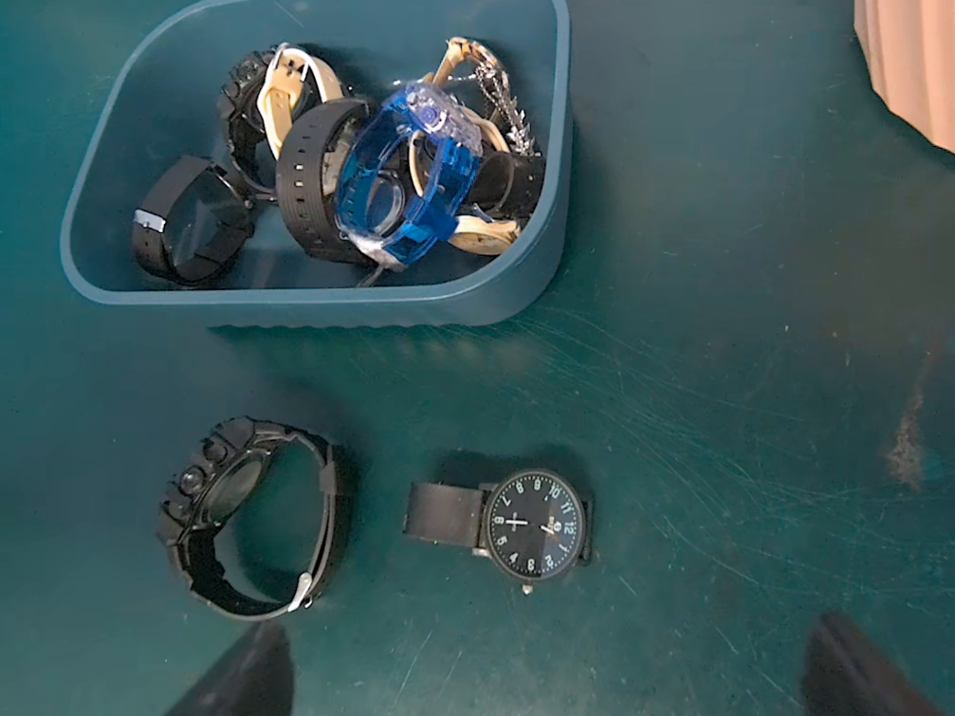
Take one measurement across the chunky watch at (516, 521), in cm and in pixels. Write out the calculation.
Real size: about 6.7 cm
Opposite edges: (438, 484), (590, 557)
Apparent size = sqrt((590 - 438)^2 + (557 - 484)^2) = 169 px
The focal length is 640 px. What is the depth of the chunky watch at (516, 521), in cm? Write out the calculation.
Distance from the camera = focal length * real size / apparent size = 640 * 6.7 / 169 = 25.4 cm
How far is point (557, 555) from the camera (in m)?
0.250
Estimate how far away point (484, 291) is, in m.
0.246
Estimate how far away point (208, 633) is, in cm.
28.4
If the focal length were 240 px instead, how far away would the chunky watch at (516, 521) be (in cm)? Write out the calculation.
Distance from the camera = focal length * real size / apparent size = 240 * 6.7 / 169 = 9.5 cm
